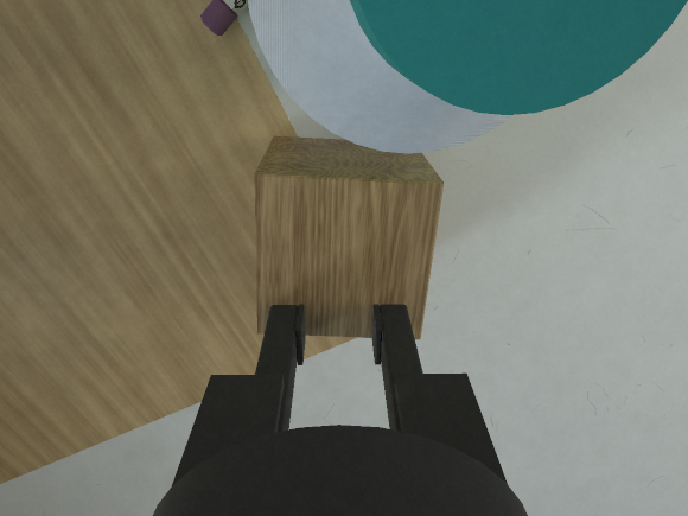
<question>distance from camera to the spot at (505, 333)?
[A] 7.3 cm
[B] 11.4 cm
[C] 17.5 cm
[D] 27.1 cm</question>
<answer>D</answer>
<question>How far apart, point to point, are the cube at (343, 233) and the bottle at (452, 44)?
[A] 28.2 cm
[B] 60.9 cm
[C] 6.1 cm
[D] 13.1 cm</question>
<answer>D</answer>
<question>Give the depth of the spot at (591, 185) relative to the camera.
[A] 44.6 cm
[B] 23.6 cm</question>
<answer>B</answer>
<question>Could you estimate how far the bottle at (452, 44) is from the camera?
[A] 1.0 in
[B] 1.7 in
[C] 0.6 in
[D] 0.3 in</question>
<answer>B</answer>
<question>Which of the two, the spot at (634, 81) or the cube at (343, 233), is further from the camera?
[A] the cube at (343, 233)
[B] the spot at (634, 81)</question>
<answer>B</answer>
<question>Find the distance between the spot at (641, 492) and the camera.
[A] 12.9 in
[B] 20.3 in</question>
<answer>A</answer>
